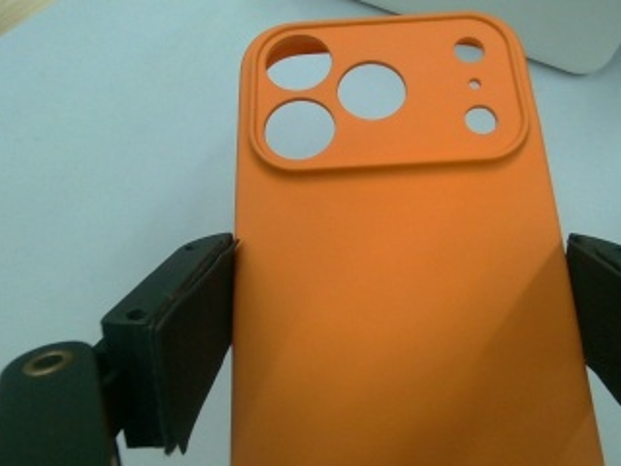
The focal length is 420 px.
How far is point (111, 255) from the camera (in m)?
0.223
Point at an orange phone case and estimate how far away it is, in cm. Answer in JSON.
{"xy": [408, 364], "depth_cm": 7.9}
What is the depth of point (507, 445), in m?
0.076
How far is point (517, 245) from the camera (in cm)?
8.6
